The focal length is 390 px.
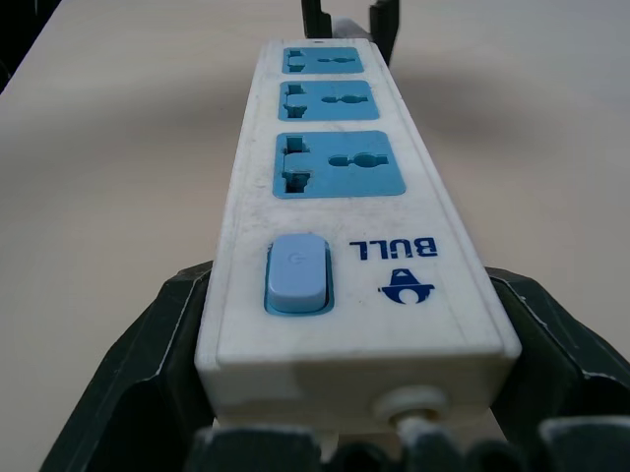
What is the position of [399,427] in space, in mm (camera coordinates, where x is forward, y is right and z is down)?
(70, 16, 35)

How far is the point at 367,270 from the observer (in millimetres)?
73

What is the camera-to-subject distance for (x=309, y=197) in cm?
8.9

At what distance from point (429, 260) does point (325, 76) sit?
100 millimetres

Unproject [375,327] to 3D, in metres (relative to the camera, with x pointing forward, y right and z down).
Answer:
(0.065, 0.011, 0.015)

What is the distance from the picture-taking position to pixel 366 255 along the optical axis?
2.96 inches

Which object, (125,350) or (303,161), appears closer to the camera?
(125,350)

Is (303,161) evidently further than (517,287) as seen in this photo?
Yes

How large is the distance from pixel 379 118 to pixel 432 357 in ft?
0.271

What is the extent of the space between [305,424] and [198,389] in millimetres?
22

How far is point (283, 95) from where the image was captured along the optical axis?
13.4 cm

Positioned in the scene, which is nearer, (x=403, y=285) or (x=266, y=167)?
(x=403, y=285)

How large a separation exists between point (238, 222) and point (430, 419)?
53 millimetres

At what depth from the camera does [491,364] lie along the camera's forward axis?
0.206ft

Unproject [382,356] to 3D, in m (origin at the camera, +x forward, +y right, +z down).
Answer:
(0.062, 0.012, 0.019)

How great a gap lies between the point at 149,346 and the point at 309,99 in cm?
9.8

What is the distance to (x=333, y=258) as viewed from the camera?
75 millimetres

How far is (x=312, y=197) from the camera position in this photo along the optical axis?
89 millimetres

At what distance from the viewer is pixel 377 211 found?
0.085 meters

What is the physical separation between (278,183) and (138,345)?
4.8cm

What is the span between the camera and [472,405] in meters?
0.071
